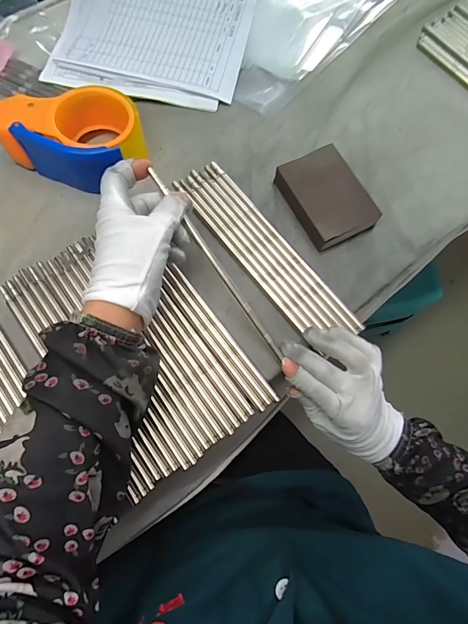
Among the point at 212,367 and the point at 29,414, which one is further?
the point at 212,367

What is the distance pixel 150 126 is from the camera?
0.39 m

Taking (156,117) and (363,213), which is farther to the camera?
(156,117)

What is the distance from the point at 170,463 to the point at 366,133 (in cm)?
41.1

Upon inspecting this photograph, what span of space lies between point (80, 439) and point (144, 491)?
108mm

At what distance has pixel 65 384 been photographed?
0.681 feet

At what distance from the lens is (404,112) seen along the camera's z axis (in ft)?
1.34

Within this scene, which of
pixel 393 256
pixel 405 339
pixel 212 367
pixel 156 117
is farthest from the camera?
pixel 405 339

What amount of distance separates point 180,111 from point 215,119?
0.143ft

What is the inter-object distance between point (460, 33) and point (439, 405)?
1621 mm

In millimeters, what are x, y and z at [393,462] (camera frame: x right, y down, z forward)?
(152, 143, 320)

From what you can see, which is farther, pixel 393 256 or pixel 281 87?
pixel 281 87

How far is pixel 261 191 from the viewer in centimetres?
36.8

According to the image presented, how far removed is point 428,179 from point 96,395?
405mm

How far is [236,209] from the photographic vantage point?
361mm

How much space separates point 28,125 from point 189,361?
0.27 meters

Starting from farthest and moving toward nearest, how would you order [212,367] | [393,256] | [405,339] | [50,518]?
[405,339] → [393,256] → [212,367] → [50,518]

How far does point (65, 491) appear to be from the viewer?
20.0cm

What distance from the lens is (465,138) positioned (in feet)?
1.30

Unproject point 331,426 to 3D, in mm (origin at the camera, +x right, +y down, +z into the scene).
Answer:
(90, 106, 312)

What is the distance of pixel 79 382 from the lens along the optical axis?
0.21 metres

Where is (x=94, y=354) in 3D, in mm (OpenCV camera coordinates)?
(-88, 27, 212)

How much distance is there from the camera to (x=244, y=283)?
34.4 centimetres
